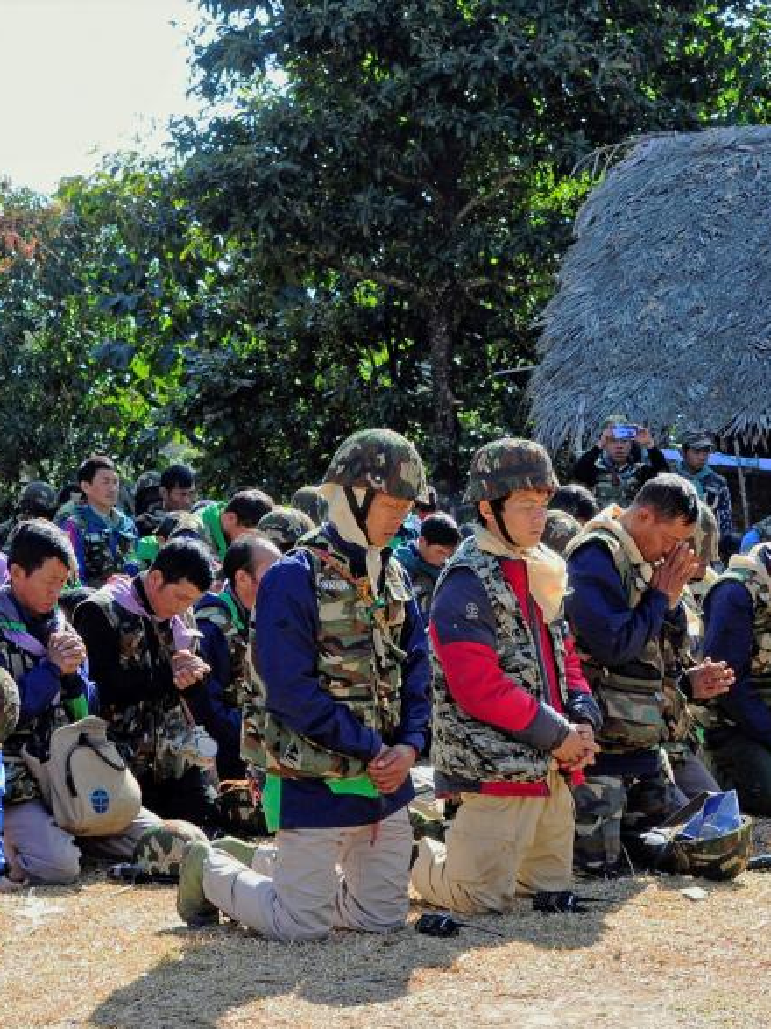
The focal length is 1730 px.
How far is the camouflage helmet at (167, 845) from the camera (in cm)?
804.7
